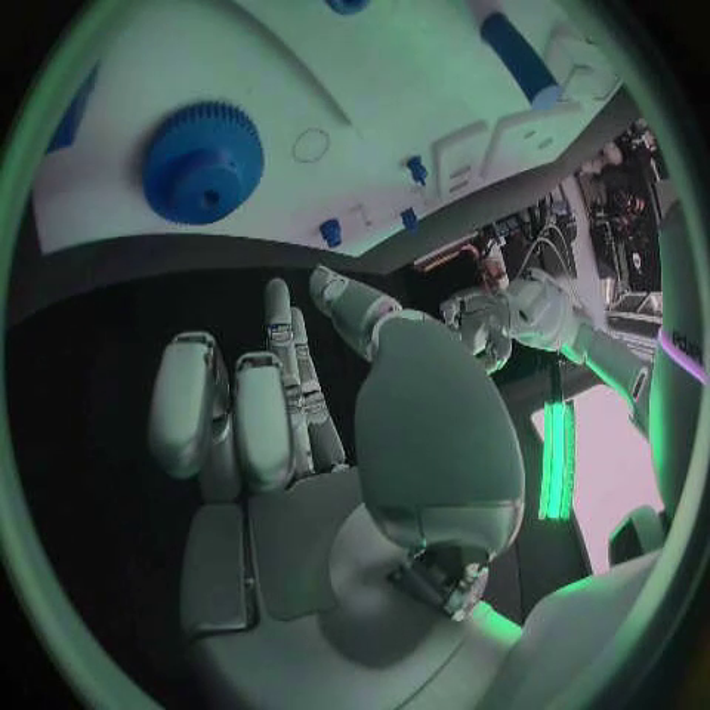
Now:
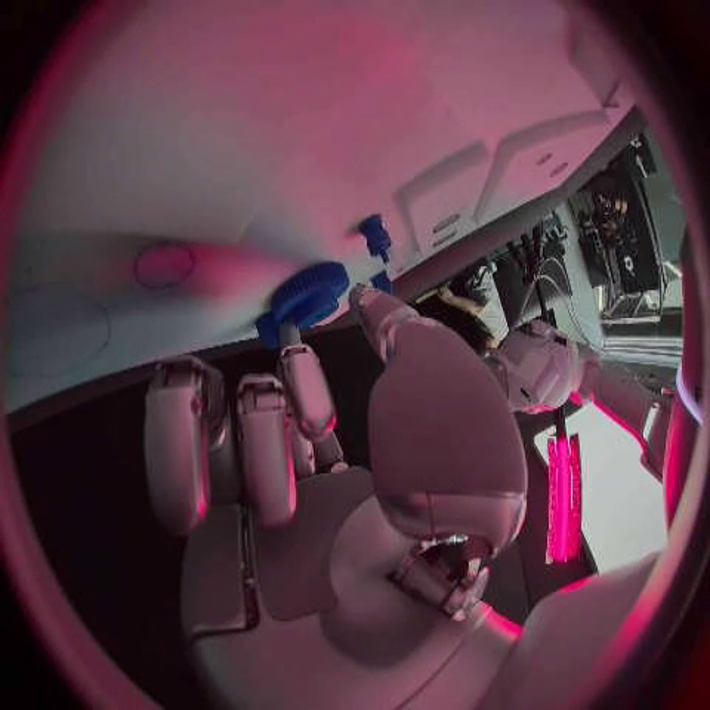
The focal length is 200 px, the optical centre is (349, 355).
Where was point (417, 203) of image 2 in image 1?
[444, 153]
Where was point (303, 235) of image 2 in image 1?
[378, 158]
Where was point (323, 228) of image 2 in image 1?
[388, 157]
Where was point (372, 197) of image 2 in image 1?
[418, 144]
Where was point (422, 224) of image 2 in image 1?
[445, 169]
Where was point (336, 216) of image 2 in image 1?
[398, 151]
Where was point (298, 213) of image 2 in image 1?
[381, 142]
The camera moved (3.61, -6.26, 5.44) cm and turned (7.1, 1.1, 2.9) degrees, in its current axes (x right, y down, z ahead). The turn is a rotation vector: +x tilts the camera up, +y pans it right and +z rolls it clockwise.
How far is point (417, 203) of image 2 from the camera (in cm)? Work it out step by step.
Match in image 1: (444, 153)
Lens distortion: too large to triangulate
Depth by eye ≈ 9.2 cm
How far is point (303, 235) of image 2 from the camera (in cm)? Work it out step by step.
Match in image 1: (378, 158)
Lens distortion: too large to triangulate
Depth by eye ≈ 8.9 cm
